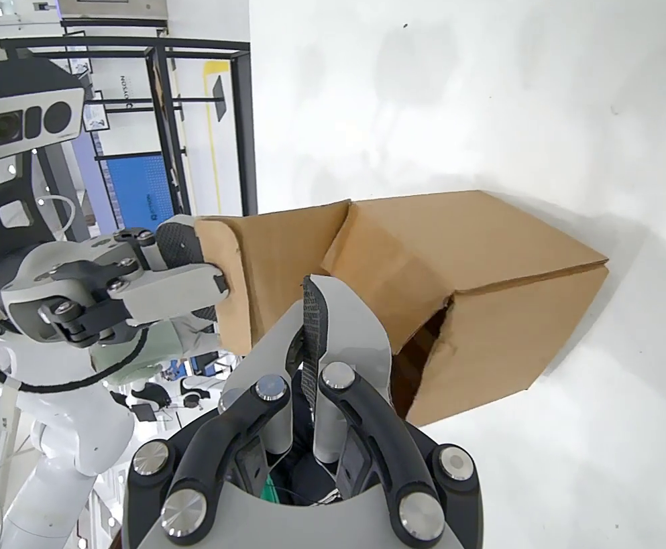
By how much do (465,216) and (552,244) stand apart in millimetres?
38

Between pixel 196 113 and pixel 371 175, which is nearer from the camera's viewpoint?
pixel 371 175

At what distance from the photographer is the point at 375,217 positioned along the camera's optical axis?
14.2cm

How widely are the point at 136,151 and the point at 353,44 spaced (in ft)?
13.654

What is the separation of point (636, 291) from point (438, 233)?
0.296 ft

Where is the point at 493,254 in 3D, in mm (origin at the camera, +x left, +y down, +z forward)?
(-61, -8, 125)

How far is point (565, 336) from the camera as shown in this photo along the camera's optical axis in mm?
153

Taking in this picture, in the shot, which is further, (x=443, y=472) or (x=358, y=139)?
(x=358, y=139)

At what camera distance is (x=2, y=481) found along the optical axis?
3.449 m

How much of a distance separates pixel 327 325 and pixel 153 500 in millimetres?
57

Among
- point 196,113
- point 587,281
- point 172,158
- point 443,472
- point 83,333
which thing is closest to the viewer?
point 443,472

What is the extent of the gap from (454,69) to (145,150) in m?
4.275

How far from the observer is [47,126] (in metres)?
0.158

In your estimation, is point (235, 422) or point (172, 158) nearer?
point (235, 422)

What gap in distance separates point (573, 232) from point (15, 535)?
26.18 inches

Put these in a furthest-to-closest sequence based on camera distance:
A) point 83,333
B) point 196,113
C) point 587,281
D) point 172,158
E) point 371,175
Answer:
point 196,113, point 172,158, point 371,175, point 83,333, point 587,281

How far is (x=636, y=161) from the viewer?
12.5 cm

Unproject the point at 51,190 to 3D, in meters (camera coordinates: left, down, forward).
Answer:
(0.870, -0.261, 0.931)

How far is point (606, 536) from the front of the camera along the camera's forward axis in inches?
6.16

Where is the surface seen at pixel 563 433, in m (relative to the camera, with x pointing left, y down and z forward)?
(-0.128, 0.089, 0.172)

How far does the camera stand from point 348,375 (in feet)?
0.257

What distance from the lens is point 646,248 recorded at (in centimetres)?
12.8

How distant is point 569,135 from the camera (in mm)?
144
